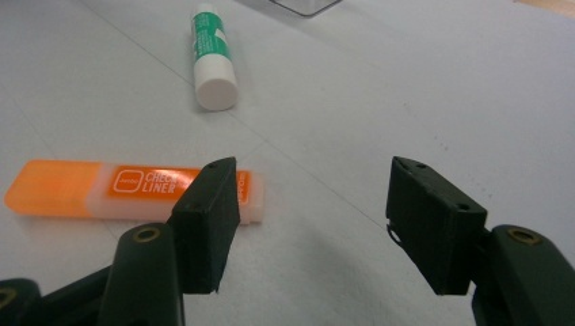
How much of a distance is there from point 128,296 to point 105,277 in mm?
16

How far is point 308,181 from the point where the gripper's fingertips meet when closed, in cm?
4.8

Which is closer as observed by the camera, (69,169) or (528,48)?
(69,169)

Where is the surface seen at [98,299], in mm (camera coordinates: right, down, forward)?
(-39, 28, 60)

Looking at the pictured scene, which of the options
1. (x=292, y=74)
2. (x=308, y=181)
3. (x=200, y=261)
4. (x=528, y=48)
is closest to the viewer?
(x=200, y=261)

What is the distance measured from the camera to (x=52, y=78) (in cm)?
20.9

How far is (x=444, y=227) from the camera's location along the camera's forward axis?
0.070 m

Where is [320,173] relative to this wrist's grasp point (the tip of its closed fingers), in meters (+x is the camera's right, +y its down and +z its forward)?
(0.010, -0.001, 0.051)

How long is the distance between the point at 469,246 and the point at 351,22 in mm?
241

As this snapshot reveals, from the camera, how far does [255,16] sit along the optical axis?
10.37 inches

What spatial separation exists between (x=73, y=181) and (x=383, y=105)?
18.1 centimetres

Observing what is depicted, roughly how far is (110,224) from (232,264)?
0.064m

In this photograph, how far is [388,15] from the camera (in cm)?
26.9

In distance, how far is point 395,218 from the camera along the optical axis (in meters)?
0.092

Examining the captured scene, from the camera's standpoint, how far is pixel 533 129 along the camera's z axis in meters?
0.187

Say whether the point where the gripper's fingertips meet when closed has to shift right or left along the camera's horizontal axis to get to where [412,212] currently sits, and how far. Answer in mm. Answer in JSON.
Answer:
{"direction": "right", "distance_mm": 26}

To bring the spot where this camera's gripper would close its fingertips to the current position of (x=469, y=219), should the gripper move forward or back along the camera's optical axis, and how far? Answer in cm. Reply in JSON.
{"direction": "back", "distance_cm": 4.6}

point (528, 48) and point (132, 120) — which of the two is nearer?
point (132, 120)

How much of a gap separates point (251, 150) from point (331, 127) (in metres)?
0.052

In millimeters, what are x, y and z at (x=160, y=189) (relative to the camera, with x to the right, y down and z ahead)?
(-58, 12, 135)

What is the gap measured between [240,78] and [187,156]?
0.075 m

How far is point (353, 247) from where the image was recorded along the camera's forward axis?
0.139m

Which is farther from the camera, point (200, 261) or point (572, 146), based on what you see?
point (572, 146)

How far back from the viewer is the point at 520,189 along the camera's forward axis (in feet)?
0.524

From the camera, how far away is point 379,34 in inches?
9.83

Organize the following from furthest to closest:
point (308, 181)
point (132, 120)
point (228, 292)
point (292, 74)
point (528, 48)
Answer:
point (528, 48)
point (292, 74)
point (132, 120)
point (308, 181)
point (228, 292)

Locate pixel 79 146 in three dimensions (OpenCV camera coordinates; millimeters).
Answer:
(-122, -10, 172)
